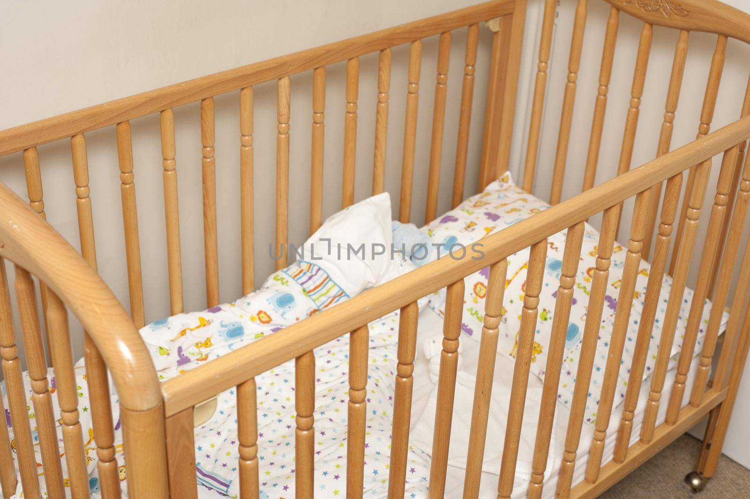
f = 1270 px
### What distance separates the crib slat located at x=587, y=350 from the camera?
214.8 centimetres

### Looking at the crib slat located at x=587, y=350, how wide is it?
2.4 centimetres

